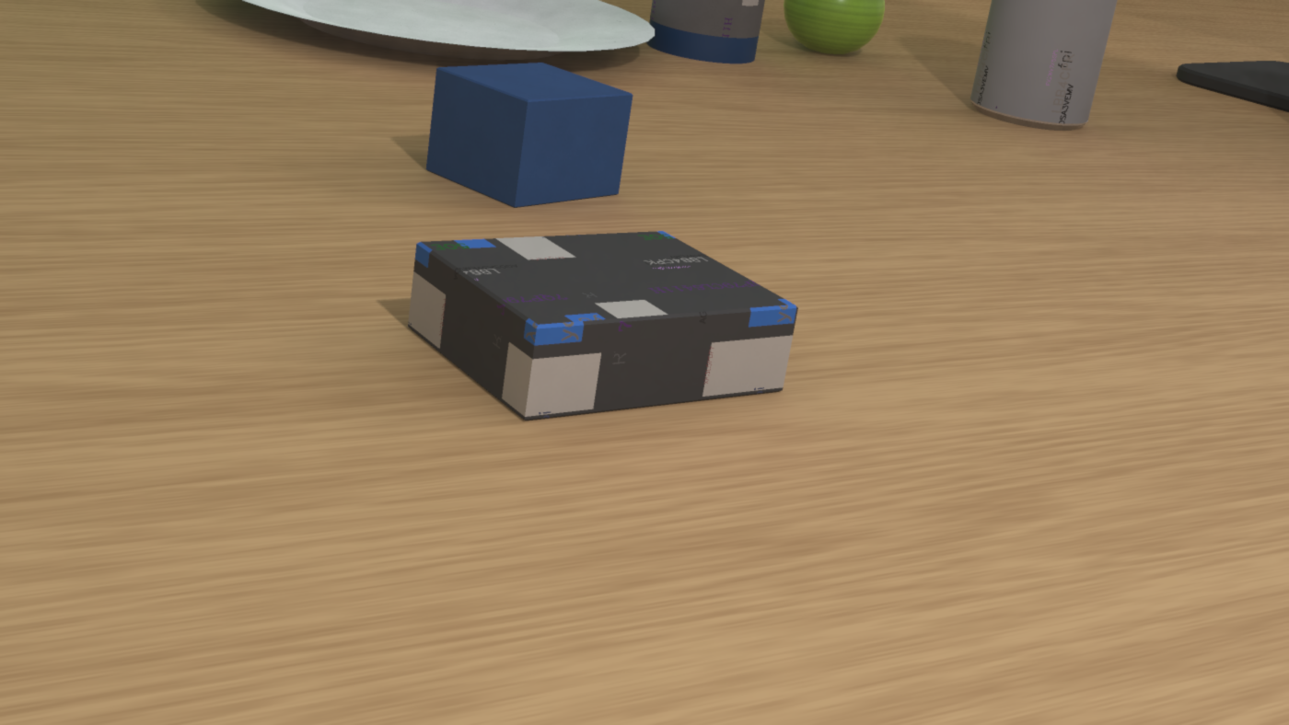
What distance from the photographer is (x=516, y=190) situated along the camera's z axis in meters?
0.621

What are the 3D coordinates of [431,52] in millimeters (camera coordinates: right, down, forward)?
(-109, -158, 863)

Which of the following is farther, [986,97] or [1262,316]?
[986,97]

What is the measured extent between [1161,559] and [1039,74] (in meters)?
0.541

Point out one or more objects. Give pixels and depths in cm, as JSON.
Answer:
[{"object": "block", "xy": [528, 132], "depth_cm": 61.4}]

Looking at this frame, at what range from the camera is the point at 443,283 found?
0.468 meters

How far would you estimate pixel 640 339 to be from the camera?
0.448 meters

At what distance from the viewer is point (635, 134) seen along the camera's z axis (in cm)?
76.5

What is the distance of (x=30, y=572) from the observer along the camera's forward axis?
13.04 inches

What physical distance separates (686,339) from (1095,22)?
532mm

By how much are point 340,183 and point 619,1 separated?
0.545 metres

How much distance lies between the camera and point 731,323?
0.464m

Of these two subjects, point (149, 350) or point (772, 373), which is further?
point (772, 373)

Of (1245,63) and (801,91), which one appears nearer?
(801,91)

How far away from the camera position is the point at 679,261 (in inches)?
19.61

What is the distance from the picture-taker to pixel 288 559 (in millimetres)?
351

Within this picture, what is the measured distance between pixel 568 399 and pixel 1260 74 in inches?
35.03

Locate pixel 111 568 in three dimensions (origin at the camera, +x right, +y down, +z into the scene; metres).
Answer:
(-0.107, 0.041, 0.338)
